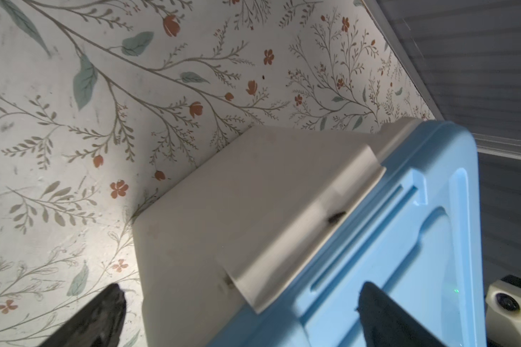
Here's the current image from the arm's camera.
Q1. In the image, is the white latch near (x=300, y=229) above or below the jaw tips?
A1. above

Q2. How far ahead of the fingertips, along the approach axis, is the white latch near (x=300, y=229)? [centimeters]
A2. 2.6 centimeters

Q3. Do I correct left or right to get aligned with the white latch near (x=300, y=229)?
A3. right

